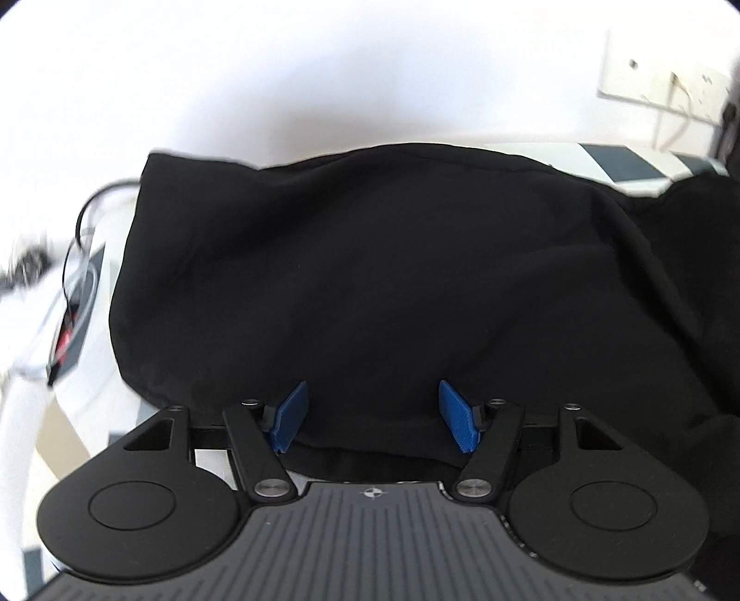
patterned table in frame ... Yes.
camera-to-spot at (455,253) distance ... 19.2cm.
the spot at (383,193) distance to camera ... 21.4cm.
